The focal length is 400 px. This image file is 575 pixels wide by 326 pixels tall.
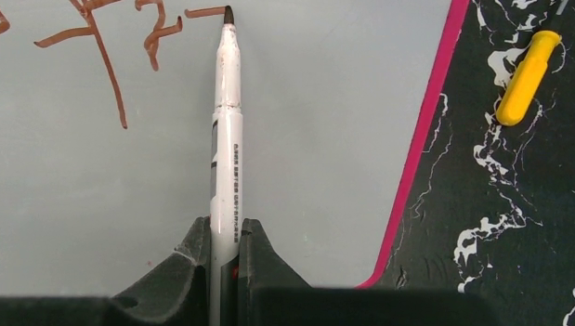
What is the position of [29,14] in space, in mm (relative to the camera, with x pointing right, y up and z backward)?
(-82, 47, -122)

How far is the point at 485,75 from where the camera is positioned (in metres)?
0.344

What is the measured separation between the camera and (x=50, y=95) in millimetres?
141

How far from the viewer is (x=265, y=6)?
13.4cm

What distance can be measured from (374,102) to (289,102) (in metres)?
0.035

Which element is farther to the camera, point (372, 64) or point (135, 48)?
point (372, 64)

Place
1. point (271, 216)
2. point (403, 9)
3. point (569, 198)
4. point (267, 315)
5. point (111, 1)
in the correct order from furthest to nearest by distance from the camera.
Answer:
point (569, 198), point (271, 216), point (403, 9), point (111, 1), point (267, 315)

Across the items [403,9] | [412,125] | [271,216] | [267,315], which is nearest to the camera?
[267,315]

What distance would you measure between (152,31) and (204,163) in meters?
0.062

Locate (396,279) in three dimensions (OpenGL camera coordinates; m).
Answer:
(0.080, -0.087, -0.304)

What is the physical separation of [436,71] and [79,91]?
0.135 meters

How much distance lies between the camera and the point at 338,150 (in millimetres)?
183

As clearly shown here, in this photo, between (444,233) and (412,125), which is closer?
(412,125)

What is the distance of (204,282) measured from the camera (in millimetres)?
86

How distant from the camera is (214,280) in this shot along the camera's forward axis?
0.102 metres

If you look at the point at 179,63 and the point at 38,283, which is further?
the point at 38,283

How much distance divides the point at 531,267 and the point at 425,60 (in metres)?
0.236

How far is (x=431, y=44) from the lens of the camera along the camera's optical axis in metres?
0.155

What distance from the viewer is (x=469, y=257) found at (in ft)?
1.026

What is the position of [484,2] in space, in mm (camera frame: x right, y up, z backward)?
(163, 134, -357)

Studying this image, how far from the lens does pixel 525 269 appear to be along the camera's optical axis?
0.315 meters

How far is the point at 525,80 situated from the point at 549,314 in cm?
17.7

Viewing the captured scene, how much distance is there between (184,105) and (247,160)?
0.038 metres
